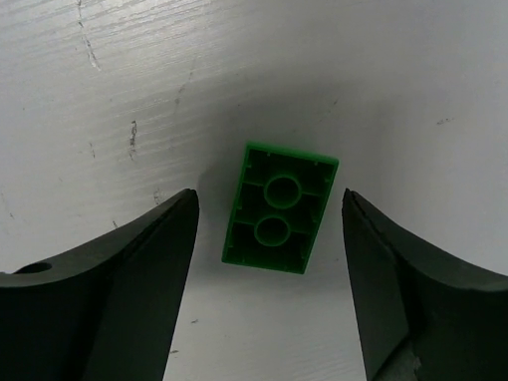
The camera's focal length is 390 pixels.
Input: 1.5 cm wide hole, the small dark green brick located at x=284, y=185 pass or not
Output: no
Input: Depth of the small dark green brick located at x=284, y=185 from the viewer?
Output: 13.8 cm, roughly.
